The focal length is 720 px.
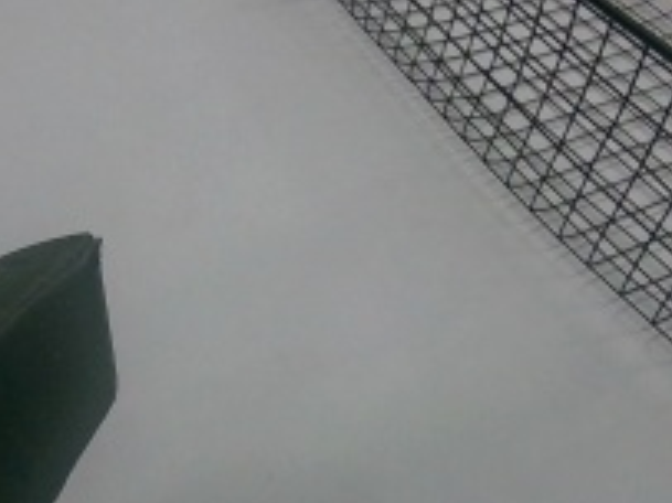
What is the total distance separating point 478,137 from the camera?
0.891 ft

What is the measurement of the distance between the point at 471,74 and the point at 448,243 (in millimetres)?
100

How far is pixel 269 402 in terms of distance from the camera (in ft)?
0.619

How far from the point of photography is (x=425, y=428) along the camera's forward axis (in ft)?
0.605

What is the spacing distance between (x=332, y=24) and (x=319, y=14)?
0.033 ft

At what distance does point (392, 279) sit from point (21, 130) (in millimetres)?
145

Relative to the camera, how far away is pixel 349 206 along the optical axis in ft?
0.791

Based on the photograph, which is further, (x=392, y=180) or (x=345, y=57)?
(x=345, y=57)

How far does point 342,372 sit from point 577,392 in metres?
0.065

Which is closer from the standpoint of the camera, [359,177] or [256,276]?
[256,276]

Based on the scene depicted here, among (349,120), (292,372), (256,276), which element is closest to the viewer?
(292,372)

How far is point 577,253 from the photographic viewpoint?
23.1 centimetres

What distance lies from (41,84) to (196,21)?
2.89 inches

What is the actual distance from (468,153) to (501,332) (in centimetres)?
8.2

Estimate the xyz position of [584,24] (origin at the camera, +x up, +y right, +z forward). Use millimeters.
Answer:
(105, 116, 333)

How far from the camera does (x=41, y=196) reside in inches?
9.39

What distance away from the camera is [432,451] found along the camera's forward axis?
0.180 meters

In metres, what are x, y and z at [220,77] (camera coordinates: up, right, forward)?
(0.068, -0.045, 0.289)

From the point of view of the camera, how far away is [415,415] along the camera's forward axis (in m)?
0.187

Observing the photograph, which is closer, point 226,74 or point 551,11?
point 226,74

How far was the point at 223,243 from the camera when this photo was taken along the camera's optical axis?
22.8 centimetres

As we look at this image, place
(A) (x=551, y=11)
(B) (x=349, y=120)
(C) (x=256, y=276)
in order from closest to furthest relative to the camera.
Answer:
(C) (x=256, y=276) → (B) (x=349, y=120) → (A) (x=551, y=11)

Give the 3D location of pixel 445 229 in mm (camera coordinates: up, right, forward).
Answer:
(7, 36, 236)
